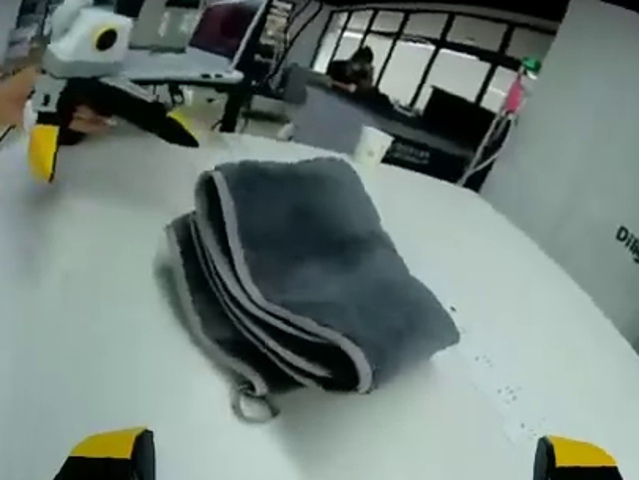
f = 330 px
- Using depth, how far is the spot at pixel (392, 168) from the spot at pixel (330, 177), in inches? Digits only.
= 23.1
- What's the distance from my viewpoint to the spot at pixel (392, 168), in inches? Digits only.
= 32.1
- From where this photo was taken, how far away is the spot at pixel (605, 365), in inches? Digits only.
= 14.4
